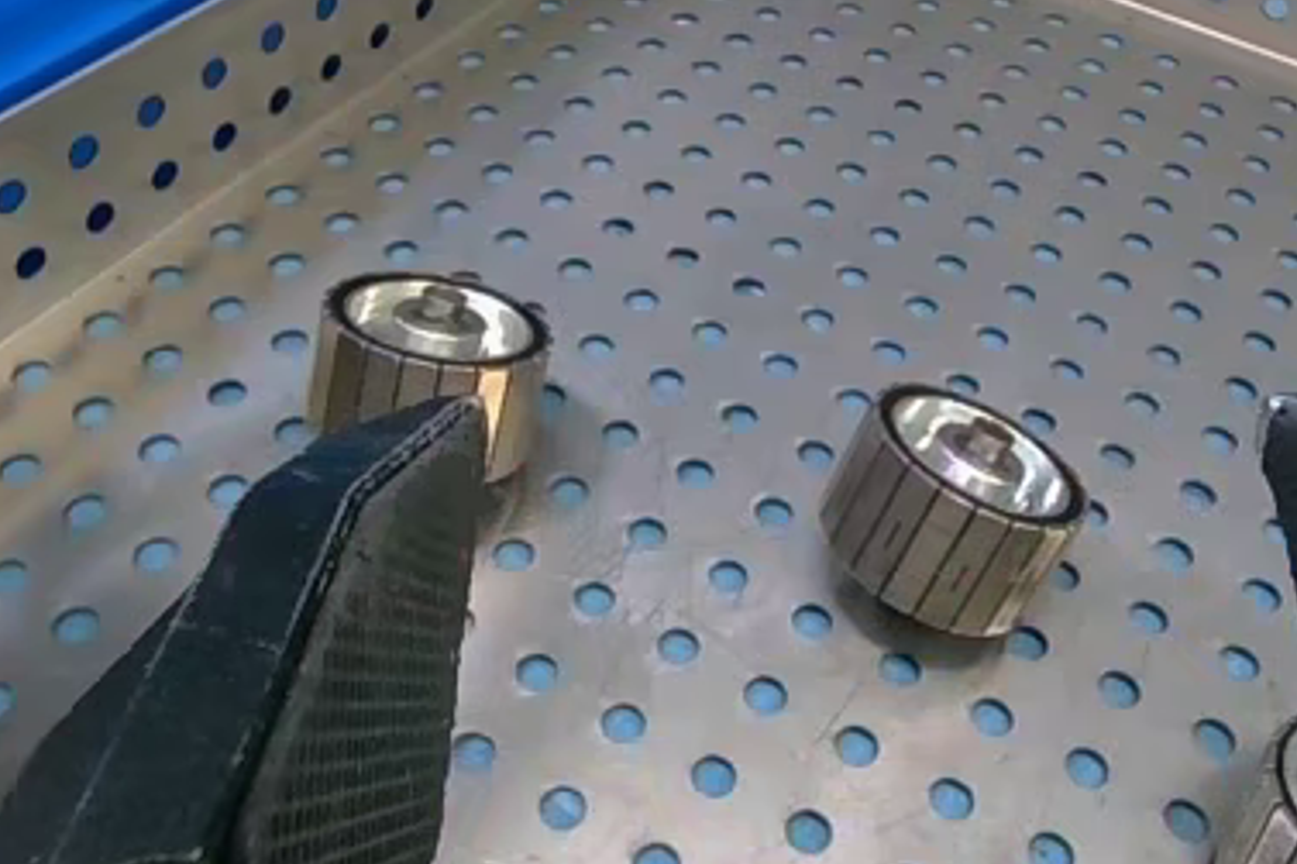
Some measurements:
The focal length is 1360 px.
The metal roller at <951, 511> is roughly 1.3 in across.
